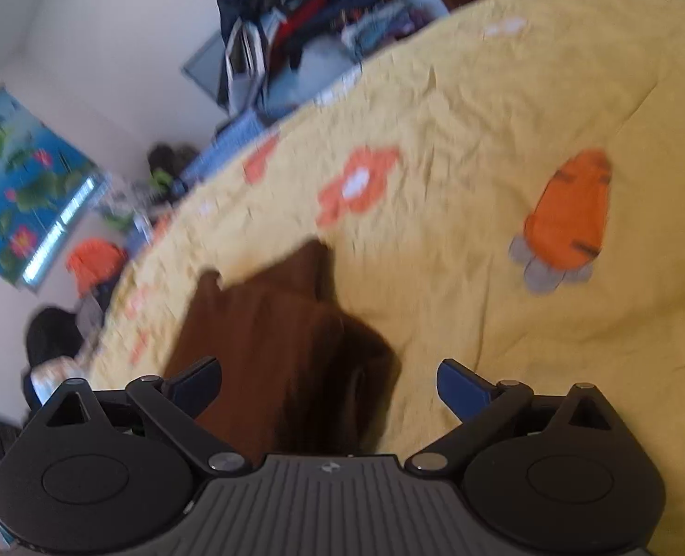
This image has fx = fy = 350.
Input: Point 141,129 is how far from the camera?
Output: Around 261.2 centimeters.
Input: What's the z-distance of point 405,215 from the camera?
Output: Around 27.3 centimeters.
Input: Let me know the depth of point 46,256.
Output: Around 176.3 centimeters.
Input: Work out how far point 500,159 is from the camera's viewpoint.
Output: Around 23.2 centimeters.
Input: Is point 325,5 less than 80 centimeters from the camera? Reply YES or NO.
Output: NO.
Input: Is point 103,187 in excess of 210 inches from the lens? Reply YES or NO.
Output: NO.
